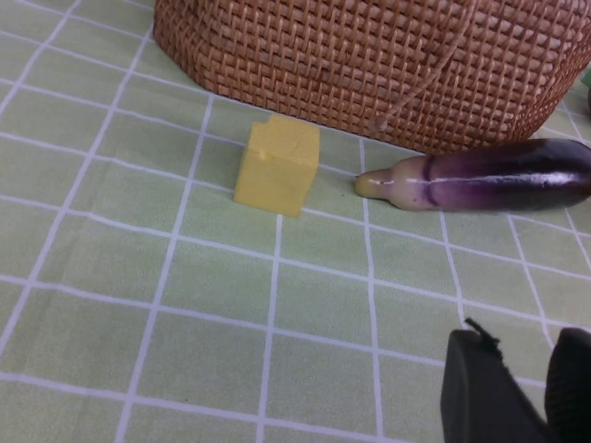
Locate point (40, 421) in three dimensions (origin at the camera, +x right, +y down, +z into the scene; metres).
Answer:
(-0.081, 0.064, 0.179)

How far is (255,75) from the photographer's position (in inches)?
12.51

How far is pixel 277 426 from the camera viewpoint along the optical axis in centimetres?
20.6

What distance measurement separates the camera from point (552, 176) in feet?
1.016

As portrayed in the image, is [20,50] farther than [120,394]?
Yes

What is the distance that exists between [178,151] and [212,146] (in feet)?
0.067

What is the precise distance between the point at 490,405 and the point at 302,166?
0.185 metres

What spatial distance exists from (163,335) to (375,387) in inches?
3.56

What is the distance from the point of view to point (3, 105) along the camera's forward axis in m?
0.267

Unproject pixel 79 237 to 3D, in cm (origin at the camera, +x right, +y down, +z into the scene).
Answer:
(-8.9, 0.7, 23.2)

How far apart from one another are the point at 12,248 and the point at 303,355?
122 mm

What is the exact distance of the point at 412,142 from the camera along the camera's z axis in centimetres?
34.2

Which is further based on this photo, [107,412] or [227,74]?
[227,74]

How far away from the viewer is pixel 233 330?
227 millimetres

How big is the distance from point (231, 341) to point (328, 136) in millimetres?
161

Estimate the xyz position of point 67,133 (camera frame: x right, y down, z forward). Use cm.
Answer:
(-10.9, -4.2, 27.0)

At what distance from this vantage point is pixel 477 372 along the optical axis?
93 mm

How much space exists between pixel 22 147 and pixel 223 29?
12.0cm

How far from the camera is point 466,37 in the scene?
28.9cm

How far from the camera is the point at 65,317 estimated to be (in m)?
0.206
